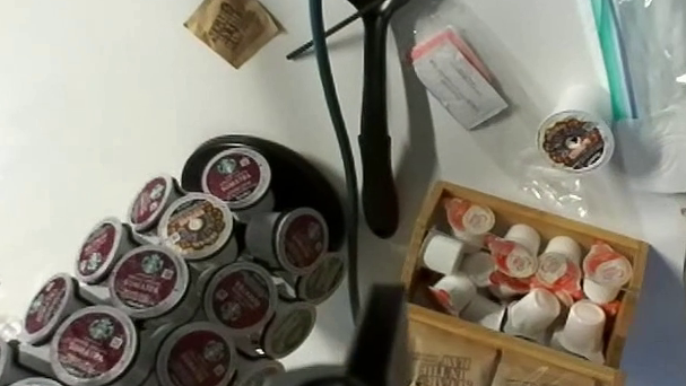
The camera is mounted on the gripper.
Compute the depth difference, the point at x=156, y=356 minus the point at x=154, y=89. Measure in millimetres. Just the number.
-172
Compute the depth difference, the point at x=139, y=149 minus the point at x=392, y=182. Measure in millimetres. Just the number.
116
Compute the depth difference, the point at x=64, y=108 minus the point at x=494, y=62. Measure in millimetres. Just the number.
205
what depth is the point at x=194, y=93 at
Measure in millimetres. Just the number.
691
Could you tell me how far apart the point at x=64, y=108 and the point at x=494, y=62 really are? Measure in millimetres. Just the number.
396
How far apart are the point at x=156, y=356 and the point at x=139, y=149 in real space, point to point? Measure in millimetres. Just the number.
271
